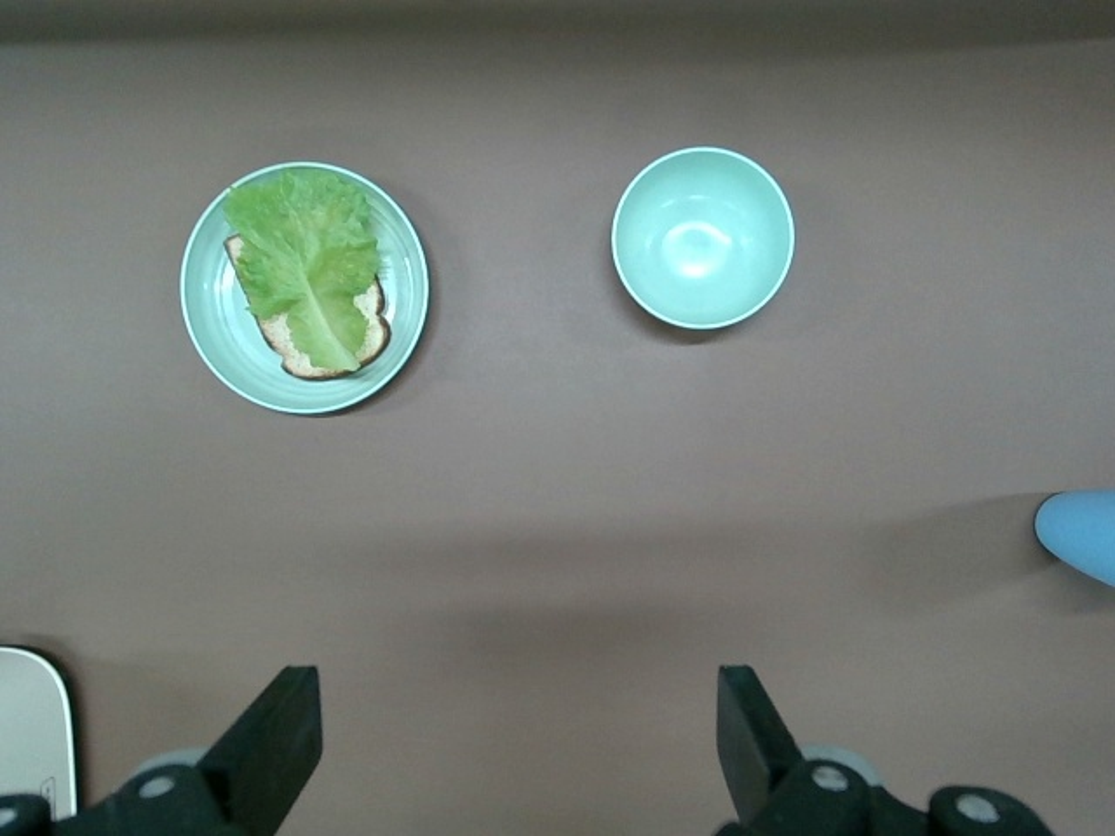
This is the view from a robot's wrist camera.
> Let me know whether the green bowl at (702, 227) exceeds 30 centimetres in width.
No.
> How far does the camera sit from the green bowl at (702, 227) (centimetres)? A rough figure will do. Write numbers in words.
Fifty-three centimetres.
